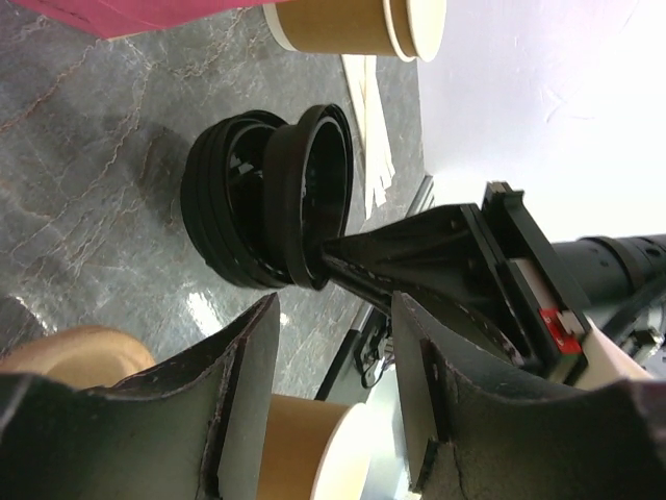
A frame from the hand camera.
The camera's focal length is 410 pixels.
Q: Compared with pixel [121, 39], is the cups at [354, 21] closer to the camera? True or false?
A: False
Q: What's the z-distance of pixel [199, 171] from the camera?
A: 177mm
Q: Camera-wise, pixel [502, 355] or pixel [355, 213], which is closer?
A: Pixel [502, 355]
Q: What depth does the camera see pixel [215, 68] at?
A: 239mm
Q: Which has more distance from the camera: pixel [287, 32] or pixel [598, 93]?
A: Pixel [598, 93]
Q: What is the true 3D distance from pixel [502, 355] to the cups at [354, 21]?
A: 207mm
